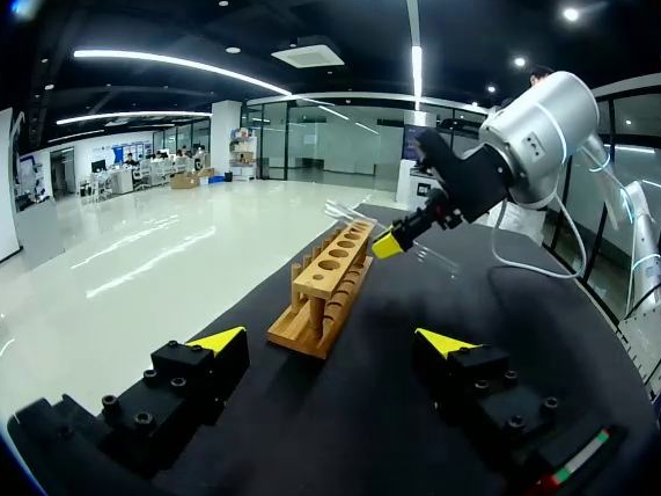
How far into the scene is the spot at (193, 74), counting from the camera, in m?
3.32 m
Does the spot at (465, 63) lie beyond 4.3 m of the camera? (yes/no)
no
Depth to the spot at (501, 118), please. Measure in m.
0.20 m
